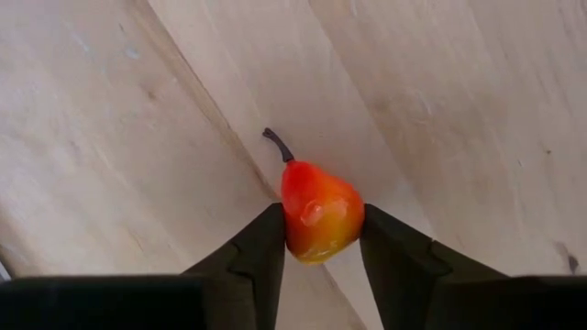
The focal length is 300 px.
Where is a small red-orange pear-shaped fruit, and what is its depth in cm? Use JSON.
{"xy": [323, 202], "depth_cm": 9.1}
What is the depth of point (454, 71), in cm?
10.6
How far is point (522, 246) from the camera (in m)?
0.123
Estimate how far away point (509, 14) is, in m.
0.102
